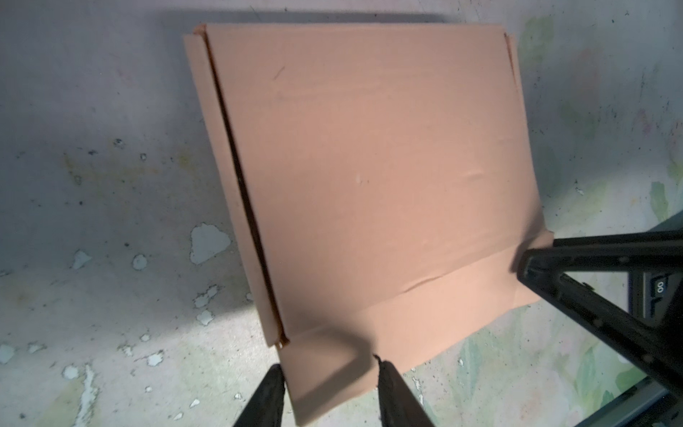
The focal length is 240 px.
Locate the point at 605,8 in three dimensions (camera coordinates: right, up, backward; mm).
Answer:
(215, 156, -218)

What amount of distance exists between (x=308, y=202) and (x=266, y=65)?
0.05m

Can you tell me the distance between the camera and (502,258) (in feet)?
0.43

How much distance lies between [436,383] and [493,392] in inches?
2.47

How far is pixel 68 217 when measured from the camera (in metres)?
0.10

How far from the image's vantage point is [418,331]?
0.11 m

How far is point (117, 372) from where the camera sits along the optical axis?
0.367ft

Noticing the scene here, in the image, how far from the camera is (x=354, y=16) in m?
0.14

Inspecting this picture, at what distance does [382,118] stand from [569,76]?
206 mm

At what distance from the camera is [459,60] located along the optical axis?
125 millimetres

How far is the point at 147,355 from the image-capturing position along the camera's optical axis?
0.12 m

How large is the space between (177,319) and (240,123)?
0.10 meters

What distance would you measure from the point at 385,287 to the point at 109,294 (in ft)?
0.43

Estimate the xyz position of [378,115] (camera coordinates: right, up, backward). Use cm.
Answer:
(1.5, 3.8, -10.4)

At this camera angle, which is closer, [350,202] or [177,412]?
[350,202]

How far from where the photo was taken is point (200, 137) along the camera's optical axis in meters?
0.12

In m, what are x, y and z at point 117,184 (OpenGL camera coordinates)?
(-0.104, 0.013, -0.110)

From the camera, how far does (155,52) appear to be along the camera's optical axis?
0.11 m

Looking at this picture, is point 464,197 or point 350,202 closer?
point 350,202

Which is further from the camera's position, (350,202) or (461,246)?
(461,246)

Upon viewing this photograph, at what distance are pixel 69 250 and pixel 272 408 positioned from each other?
0.12m
